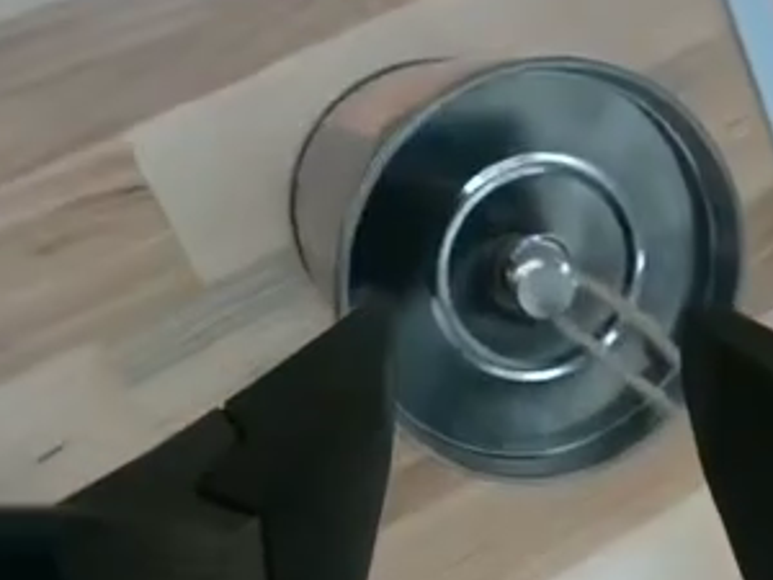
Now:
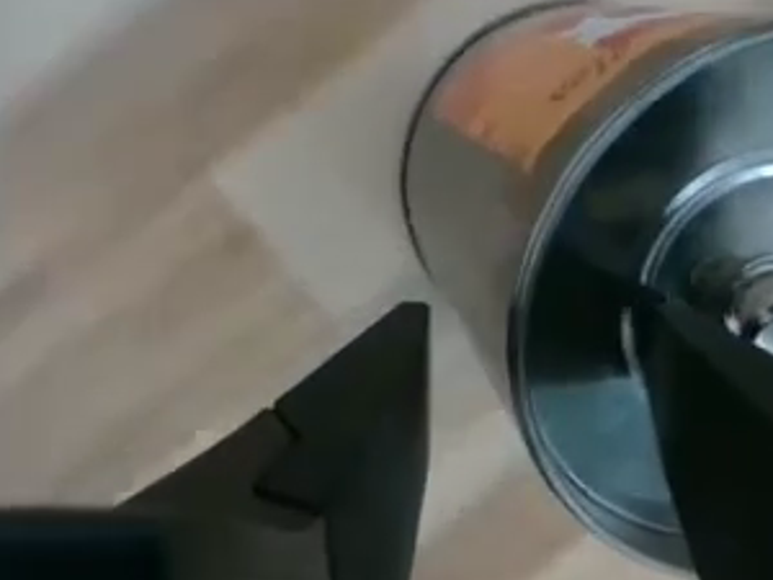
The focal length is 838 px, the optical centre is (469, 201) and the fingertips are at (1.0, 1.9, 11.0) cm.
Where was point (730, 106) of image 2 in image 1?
[524, 115]
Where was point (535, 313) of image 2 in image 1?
[358, 236]
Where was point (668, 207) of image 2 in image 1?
[471, 182]
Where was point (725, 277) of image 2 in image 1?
[509, 244]
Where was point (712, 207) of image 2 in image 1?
[504, 188]
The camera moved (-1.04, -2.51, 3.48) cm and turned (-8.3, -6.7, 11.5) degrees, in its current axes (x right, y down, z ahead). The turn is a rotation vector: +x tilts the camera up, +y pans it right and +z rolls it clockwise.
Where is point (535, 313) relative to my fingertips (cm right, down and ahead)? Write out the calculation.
In image 1: (358, 236)
Lens distortion: small
Without the rotation = (358, 236) rotated by (8.3, 6.7, -11.5) degrees = (453, 127)
Shift in y = 127 - 313 = -186 px
Pixels from centre = 127 - 201 = -74 px
Depth = (focal length * move down - pixels from centre * move ahead) / shift = (838 * (-2.51) - (-74) * 3.48) / (-186) = (-2103.38 - (-257.52)) / (-186) = -1845.86 / (-186) = 9.9 cm
Right of the camera = (x - centre x) * depth / focal length = (535 - 469) * 9.9 / 838 = 0.8 cm
Down from the camera = (y - centre y) * depth / focal length = (313 - 201) * 9.9 / 838 = 1.3 cm
From the fingertips = (right, down, depth) - fingertips = (0.8, 1.3, 9.9) - (1.0, 1.9, 11.0) = (-0.2, -0.6, -1.1) cm
Between the fingers? yes
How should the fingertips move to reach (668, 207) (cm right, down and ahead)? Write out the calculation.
In image 1: (471, 182)
Lens distortion: small
Without the rotation = (471, 182) rotated by (8.3, 6.7, -11.5) degrees = (553, 49)
Shift in y = 49 - 207 = -158 px
Pixels from centre = 49 - 201 = -152 px
Depth = (focal length * move down - pixels from centre * move ahead) / shift = (838 * (-2.51) - (-152) * 3.48) / (-158) = (-2103.38 - (-528.96)) / (-158) = -1574.42 / (-158) = 10.0 cm
Right of the camera = (x - centre x) * depth / focal length = (668 - 469) * 10.0 / 838 = 2.4 cm
Down from the camera = (y - centre y) * depth / focal length = (207 - 201) * 10.0 / 838 = 0.1 cm
From the fingertips = (right, down, depth) - fingertips = (2.4, 0.1, 10.0) - (1.0, 1.9, 11.0) = (1.4, -1.8, -1.0) cm
Between the fingers? no
